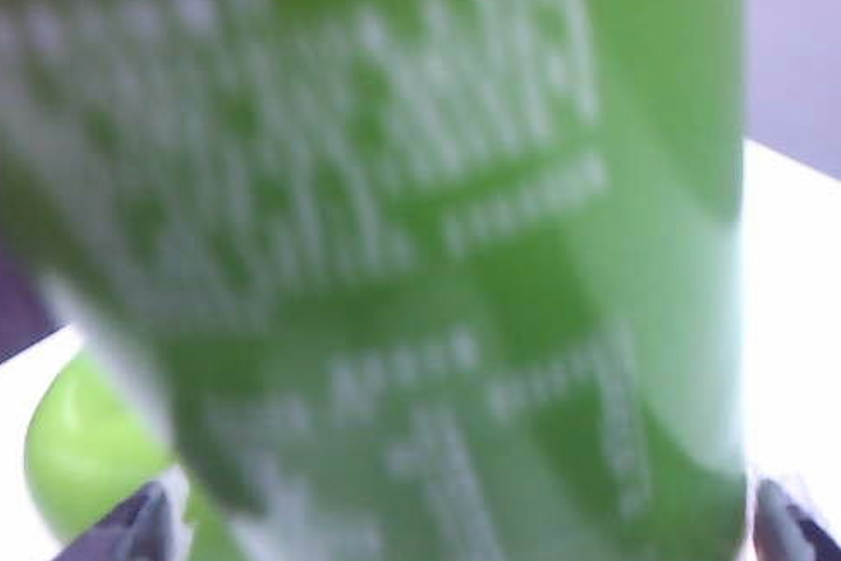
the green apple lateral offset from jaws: Left 9 centimeters
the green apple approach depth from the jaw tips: 6 centimeters
